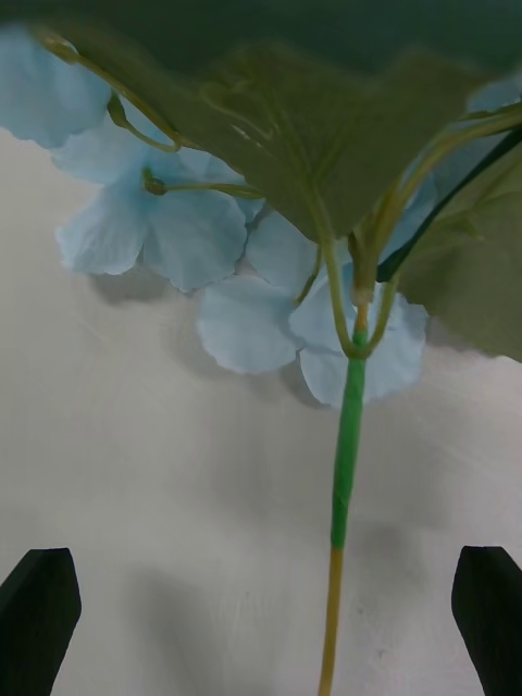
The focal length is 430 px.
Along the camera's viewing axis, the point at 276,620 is 13 centimetres out.
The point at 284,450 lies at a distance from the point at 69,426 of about 7 centimetres.
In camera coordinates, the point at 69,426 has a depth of 14 centimetres.
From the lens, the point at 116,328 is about 14 centimetres away.
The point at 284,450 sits 13 centimetres from the camera.
